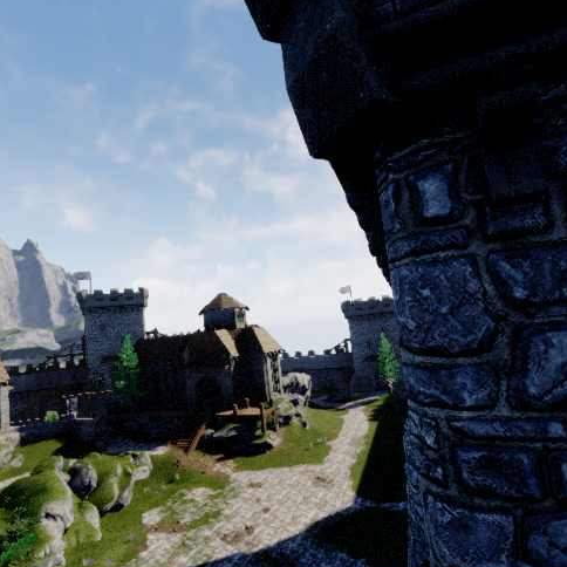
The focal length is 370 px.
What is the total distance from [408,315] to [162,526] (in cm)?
2767

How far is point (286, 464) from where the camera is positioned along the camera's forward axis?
3383 centimetres

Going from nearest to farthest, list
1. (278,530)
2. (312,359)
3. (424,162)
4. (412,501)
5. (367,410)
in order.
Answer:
(424,162), (412,501), (278,530), (367,410), (312,359)

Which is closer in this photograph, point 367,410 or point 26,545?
point 26,545

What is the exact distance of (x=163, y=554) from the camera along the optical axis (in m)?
20.6

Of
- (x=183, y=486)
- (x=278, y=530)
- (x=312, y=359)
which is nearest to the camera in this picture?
(x=278, y=530)

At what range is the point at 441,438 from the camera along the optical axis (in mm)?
2978

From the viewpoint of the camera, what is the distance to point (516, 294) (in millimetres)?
2858

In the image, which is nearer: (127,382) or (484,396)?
(484,396)

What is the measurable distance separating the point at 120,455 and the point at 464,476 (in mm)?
37534

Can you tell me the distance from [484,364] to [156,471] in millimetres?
35649

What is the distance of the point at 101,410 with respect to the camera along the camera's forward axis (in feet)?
198

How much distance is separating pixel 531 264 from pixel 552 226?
30 centimetres

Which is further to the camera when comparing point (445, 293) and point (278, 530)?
point (278, 530)

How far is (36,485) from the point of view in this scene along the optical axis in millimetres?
23165

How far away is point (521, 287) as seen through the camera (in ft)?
9.36

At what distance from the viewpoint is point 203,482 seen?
30.7m

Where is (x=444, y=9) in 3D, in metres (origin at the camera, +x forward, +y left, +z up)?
(2.67, -1.07, 1.84)

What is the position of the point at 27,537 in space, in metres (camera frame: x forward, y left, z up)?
(18.30, 13.39, -13.28)

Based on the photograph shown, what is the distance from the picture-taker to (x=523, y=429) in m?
2.76

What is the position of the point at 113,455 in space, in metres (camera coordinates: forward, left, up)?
(34.57, 16.49, -16.61)

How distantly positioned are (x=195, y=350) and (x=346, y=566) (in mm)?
28976

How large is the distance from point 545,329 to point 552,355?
18cm
